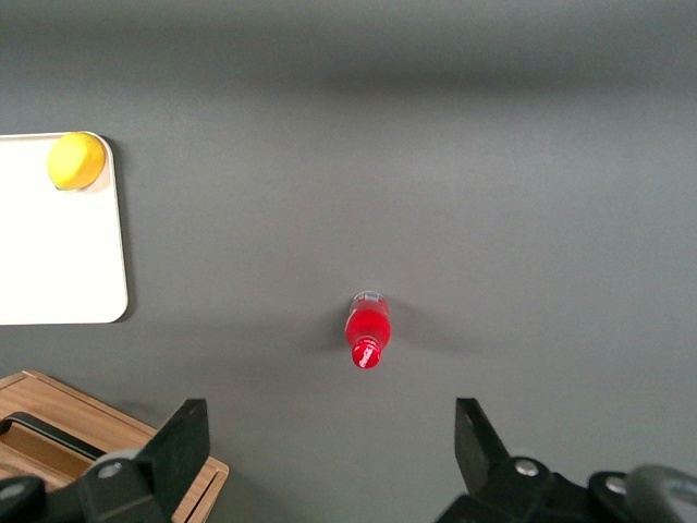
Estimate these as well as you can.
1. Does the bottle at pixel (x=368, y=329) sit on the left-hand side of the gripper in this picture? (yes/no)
no
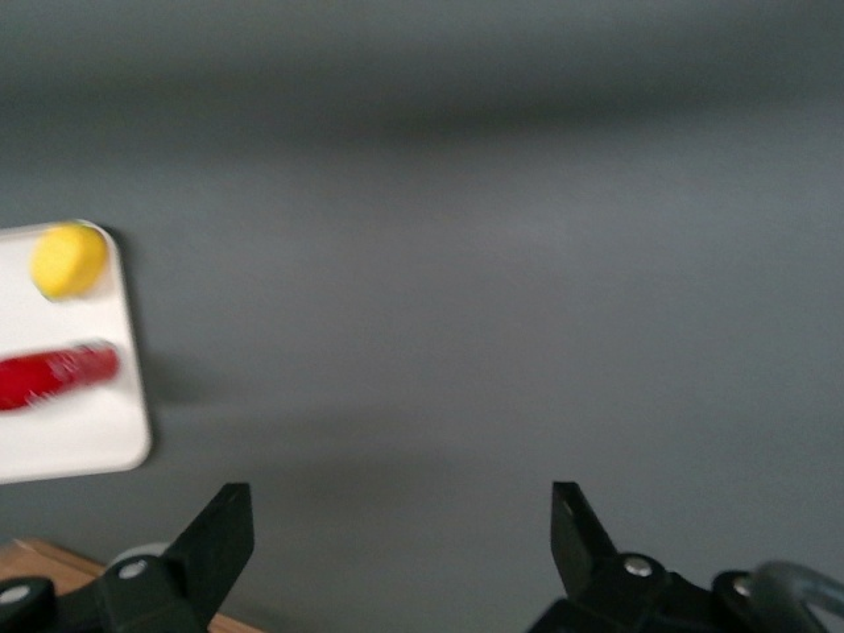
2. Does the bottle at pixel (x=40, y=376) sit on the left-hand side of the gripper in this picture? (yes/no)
yes
